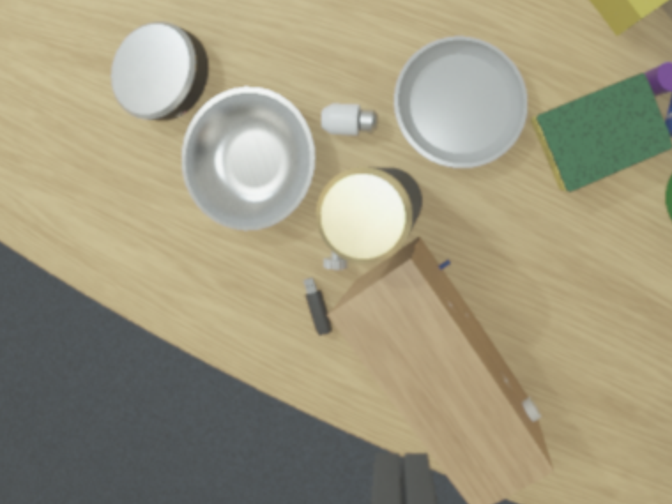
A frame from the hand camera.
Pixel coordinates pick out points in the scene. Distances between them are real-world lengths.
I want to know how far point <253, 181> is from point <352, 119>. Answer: 10.1cm.
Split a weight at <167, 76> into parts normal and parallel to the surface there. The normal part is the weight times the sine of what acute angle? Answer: 90 deg.
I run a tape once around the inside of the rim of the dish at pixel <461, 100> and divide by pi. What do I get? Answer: 9.4cm.
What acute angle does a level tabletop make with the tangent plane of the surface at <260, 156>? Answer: 0 deg.
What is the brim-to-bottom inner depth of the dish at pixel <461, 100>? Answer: 1.4cm.
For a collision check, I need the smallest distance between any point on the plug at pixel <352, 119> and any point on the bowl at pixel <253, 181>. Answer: 1.2cm.
